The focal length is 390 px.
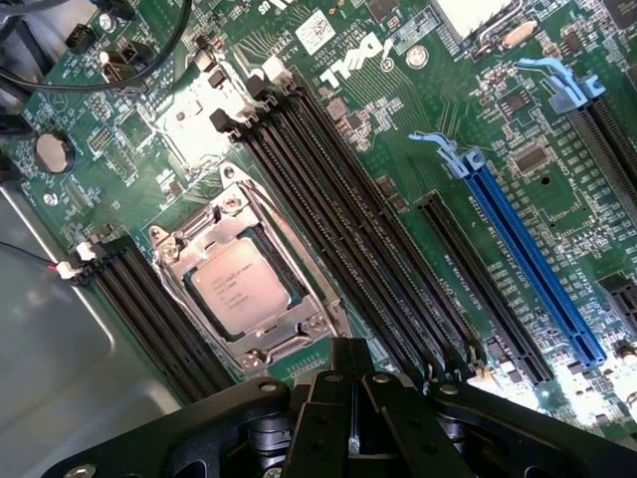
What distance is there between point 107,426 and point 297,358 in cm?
10.5

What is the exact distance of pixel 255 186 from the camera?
0.180 meters

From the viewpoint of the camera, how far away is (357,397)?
0.111 m

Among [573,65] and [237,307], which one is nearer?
[573,65]

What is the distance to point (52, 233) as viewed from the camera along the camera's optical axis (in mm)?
227

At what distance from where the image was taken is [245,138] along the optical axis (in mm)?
169

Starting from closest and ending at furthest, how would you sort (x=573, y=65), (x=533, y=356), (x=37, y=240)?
(x=573, y=65) < (x=533, y=356) < (x=37, y=240)

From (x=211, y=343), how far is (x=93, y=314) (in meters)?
0.073

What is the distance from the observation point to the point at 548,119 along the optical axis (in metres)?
0.141

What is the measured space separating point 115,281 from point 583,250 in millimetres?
226

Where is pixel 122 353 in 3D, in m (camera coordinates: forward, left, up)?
(0.227, 0.114, -0.064)

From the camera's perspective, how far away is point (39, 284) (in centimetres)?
20.9

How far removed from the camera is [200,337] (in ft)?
0.712

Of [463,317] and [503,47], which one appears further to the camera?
[463,317]

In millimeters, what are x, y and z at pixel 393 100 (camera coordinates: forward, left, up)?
(154, -30, 57)

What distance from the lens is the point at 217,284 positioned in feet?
0.634

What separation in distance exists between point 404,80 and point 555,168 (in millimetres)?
66

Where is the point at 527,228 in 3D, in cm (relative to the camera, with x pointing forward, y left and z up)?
(15.3, -8.2, 0.6)

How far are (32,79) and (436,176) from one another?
9.07 inches

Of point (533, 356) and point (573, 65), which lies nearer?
point (573, 65)

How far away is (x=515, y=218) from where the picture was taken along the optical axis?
0.144m

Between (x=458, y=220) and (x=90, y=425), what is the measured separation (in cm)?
20.2

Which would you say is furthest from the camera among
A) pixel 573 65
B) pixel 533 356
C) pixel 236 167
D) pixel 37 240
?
pixel 37 240
